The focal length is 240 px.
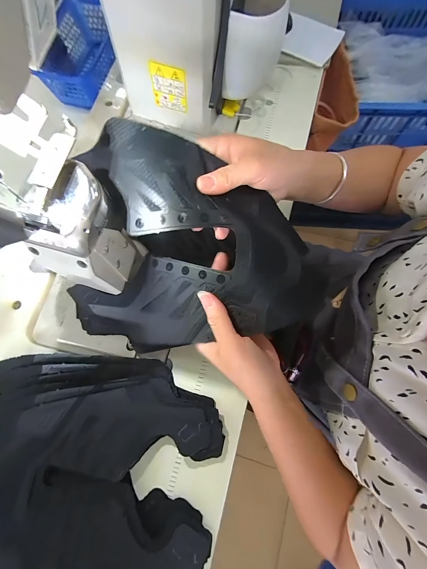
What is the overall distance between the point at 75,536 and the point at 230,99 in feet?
1.931

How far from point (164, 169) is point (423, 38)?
1148mm

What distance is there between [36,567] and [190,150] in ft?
1.394

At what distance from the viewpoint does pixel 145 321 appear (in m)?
0.263

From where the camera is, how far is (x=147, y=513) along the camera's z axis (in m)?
0.272

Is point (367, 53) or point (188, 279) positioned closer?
point (188, 279)

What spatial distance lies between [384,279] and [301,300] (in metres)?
0.106

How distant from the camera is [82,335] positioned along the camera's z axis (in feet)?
1.026

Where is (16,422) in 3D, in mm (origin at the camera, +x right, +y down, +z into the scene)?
(-235, 164, 288)

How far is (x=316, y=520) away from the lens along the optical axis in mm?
244

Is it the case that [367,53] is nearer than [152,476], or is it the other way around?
[152,476]

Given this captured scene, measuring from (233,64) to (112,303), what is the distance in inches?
13.77

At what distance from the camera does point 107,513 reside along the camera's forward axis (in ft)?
0.848

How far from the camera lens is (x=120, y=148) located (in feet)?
0.684

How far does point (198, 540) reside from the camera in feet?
0.843

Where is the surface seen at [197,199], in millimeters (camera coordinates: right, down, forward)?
(-14, -73, 209)

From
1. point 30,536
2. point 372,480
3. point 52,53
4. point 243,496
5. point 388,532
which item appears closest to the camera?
point 388,532

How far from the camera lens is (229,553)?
973mm

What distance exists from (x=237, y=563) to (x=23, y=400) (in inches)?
47.72

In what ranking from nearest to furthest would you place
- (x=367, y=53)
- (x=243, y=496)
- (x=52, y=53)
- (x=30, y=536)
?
(x=30, y=536)
(x=52, y=53)
(x=367, y=53)
(x=243, y=496)

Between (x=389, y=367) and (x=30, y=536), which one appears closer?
(x=389, y=367)

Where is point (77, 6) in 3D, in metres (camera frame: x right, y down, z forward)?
(-0.230, -0.469, 0.408)

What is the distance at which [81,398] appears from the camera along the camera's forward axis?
11.47 inches
